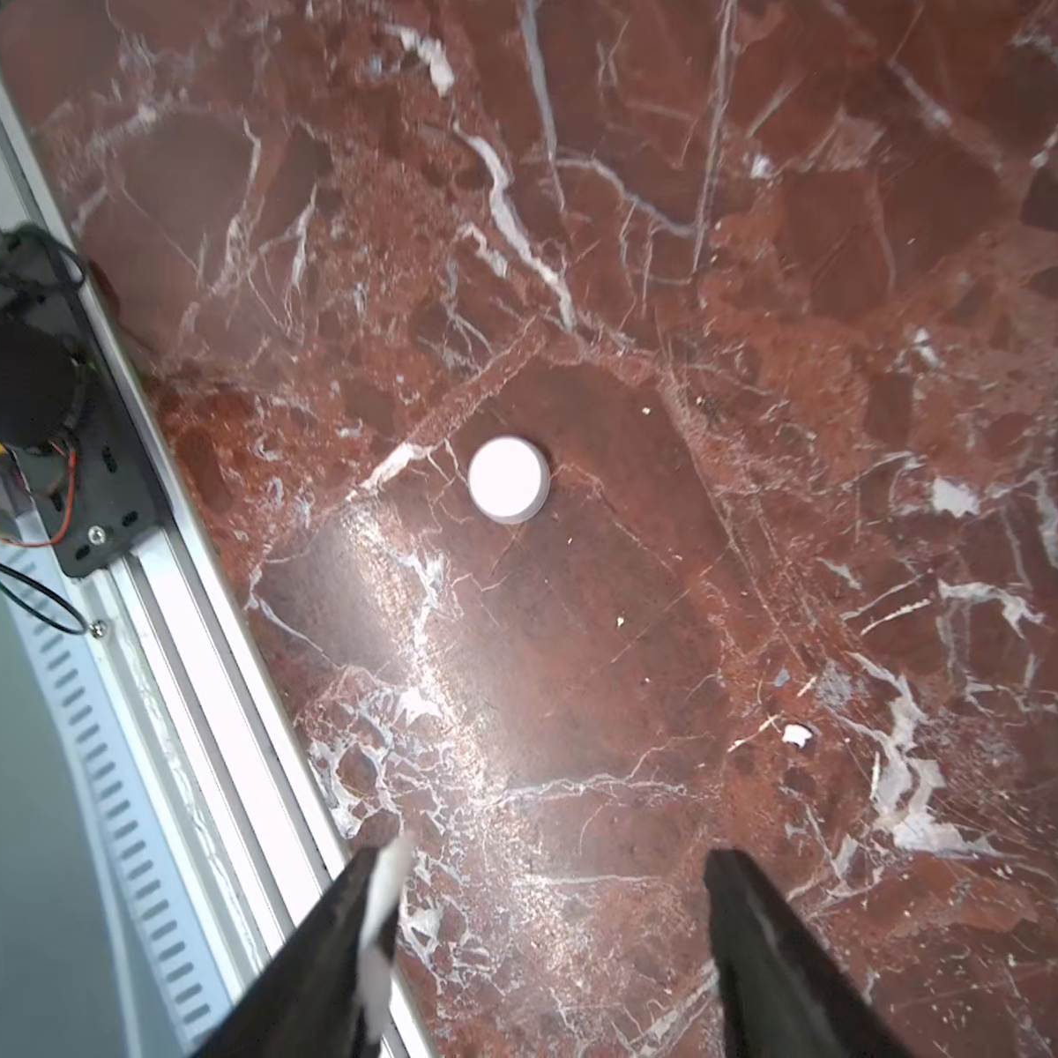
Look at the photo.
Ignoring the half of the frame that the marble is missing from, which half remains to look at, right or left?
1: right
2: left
1
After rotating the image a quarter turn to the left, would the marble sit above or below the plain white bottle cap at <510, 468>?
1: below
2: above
2
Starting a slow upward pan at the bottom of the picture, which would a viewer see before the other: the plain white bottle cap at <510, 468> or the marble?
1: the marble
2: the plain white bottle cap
2
